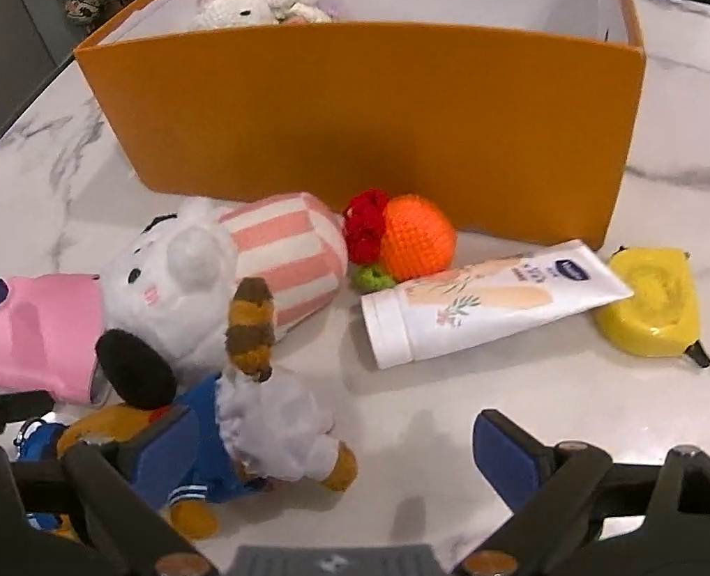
(1) How far does pixel <91, 53> lie from the point of view of this shot?
1. 16.3 inches
2. 9.6 inches
Solution: 2
(2) distance camera pixel <236, 175>
1. 5.8 inches
2. 11.5 inches
Solution: 2
(3) For this image, determine the depth of pixel <24, 416>.
1. 8.1 inches
2. 11.5 inches
Solution: 1
(4) Need depth of pixel <685, 271> from the camera.
1. 5.4 inches
2. 12.6 inches
3. 8.3 inches
4. 3.6 inches
Solution: 3
